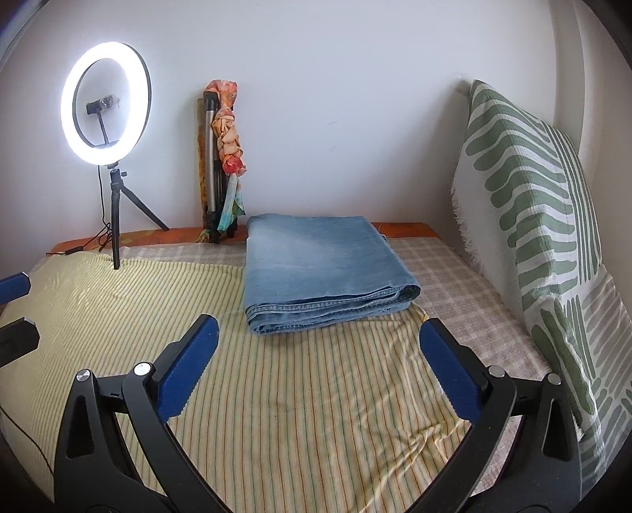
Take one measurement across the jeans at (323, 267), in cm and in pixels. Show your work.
True size ≈ 23.9 cm
Edge pixels: (243, 275), (401, 261)
Size in pixels = sqrt((401 - 243)^2 + (275 - 261)^2) = 159 px
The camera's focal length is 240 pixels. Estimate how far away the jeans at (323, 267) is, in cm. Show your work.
Distance from the camera = focal length * true size / size in pixels = 240 * 23.9 / 159 = 36.1 cm
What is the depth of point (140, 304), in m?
0.314
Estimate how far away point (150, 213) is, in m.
0.474
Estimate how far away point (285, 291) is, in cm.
31.1
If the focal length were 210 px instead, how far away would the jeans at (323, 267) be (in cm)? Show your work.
Distance from the camera = focal length * true size / size in pixels = 210 * 23.9 / 159 = 31.6 cm
